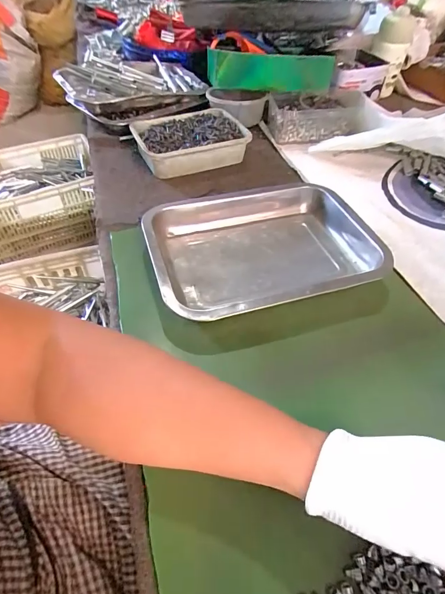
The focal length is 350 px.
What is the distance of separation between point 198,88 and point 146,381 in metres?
0.621

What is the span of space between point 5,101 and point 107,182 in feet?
5.629

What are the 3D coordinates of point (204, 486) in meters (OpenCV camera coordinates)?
(-0.014, 0.144, 0.265)

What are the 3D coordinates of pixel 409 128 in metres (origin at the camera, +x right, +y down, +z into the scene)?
(0.254, -0.228, 0.480)

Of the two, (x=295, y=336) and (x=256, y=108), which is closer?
(x=295, y=336)

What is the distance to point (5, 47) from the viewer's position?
4.969ft

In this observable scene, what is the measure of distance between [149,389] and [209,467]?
0.068 m

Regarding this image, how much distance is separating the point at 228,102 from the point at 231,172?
13.1 cm

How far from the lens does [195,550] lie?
0.244 metres

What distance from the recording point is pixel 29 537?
348mm

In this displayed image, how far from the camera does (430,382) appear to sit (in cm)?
33.2

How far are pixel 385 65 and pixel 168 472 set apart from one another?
761mm

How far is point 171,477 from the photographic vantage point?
0.265 m

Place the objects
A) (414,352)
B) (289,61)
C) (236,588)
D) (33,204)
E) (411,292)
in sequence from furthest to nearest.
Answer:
(33,204) > (289,61) > (411,292) > (414,352) > (236,588)

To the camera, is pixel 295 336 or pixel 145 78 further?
pixel 145 78

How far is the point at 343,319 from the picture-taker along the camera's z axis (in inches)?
14.78

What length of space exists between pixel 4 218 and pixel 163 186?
72.5 centimetres

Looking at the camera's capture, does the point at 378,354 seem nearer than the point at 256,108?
Yes

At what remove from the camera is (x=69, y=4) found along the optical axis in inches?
63.32

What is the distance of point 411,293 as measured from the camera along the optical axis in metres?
0.396

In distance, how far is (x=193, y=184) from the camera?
56.8 cm

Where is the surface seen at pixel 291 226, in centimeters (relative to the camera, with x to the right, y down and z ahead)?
(9.3, -9.6, 47.6)

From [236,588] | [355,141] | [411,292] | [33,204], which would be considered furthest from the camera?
[33,204]
